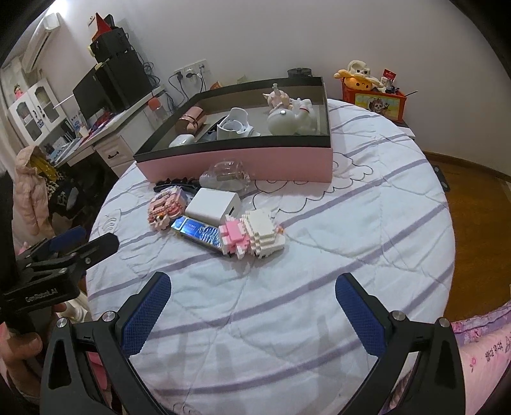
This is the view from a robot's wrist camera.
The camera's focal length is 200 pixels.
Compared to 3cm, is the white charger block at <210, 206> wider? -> Yes.
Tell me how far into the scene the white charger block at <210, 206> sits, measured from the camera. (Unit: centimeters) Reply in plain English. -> The white charger block at <210, 206> sits about 20.2cm away.
